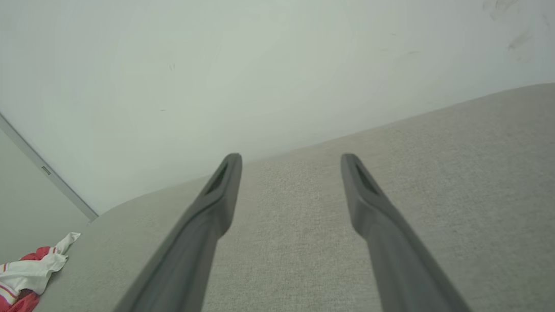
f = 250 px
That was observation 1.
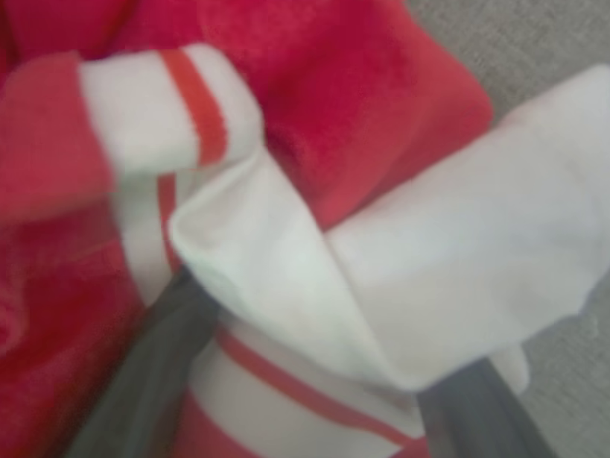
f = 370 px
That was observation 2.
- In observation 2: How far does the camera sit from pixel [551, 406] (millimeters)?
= 89
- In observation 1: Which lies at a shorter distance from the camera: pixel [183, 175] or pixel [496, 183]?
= pixel [496, 183]
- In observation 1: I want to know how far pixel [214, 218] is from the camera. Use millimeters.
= 82
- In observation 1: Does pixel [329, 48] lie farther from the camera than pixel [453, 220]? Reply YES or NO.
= YES.
